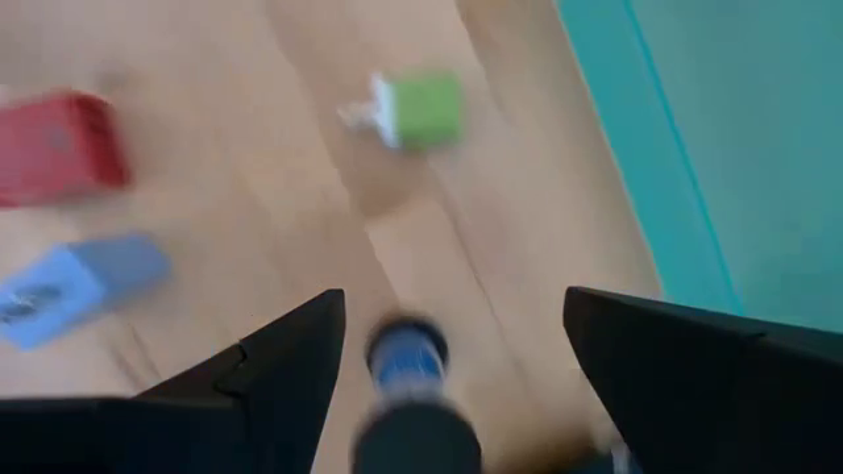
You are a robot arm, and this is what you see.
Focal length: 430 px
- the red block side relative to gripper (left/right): left
